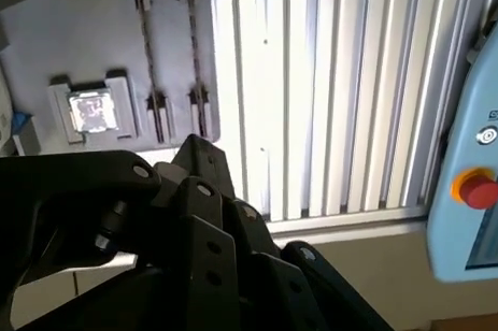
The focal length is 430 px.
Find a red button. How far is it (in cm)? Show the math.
Pixel: (480, 191)
Opposite edges: (463, 184), (496, 200)
Size in the image = sqrt((496 - 463)^2 + (200 - 184)^2) = 37 px
Physical size ≈ 3.0 cm
Distance from the camera = focal length * physical size / size in the image = 430 * 3.0 / 37 = 34.9 cm
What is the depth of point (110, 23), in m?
0.33
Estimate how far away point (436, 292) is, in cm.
50.5
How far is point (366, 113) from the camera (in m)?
0.38
